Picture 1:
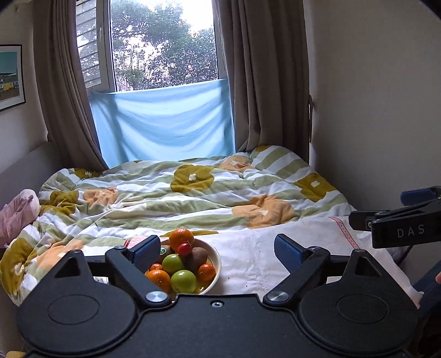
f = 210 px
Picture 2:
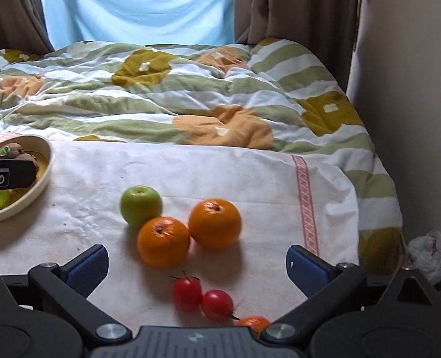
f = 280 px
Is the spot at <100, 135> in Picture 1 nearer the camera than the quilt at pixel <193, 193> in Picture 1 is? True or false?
False.
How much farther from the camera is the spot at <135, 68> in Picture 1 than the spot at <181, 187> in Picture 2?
93.7 cm.
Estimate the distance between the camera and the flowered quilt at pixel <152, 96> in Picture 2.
91.7 cm.
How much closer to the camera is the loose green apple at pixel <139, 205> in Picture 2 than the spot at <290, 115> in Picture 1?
110.4 cm.
